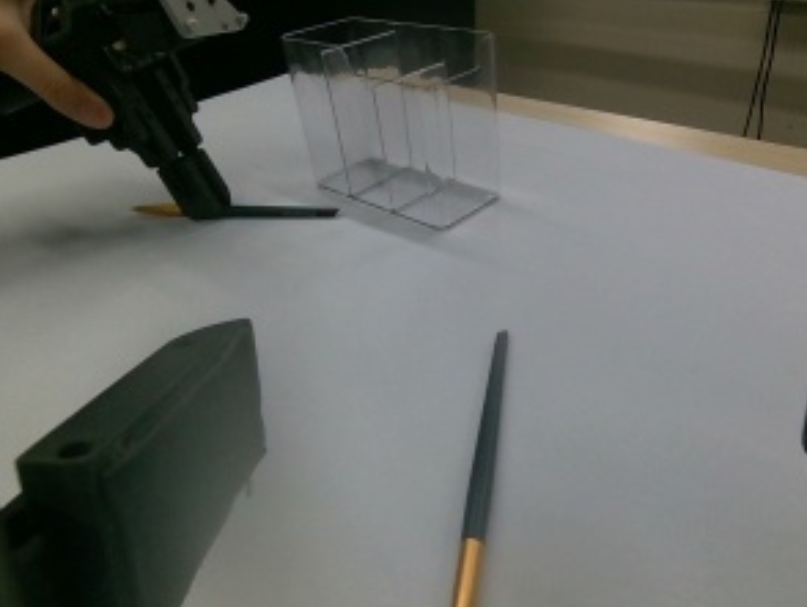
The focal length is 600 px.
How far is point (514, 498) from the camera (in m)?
0.202
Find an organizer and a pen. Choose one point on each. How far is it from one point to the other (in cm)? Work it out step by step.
Organizer: pixel (393, 83), depth ~ 31.5 cm
Pen: pixel (478, 493), depth ~ 20.0 cm
Difference across the image ~ 18.5 cm
Depth difference = 31.5 - 20.0 = 11.5 cm
Straight-line distance = sqrt(difference across the image**2 + depth difference**2) = sqrt(18.5**2 + 11.5**2) = 21.8 cm
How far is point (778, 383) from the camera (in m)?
0.238
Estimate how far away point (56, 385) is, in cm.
26.5
